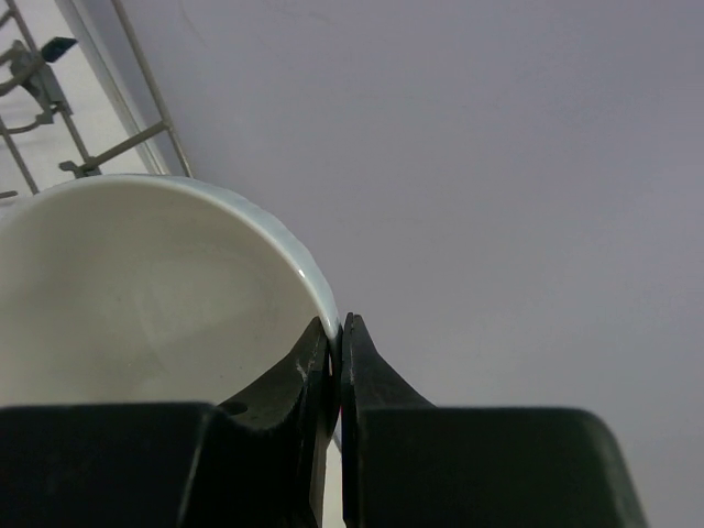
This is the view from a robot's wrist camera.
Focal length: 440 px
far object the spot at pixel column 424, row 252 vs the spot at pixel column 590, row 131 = The spot at pixel column 424, row 252
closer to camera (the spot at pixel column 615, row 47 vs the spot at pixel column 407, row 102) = The spot at pixel column 615, row 47
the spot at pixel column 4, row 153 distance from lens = 31.9 centimeters
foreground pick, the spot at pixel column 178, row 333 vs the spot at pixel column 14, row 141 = The spot at pixel column 178, row 333
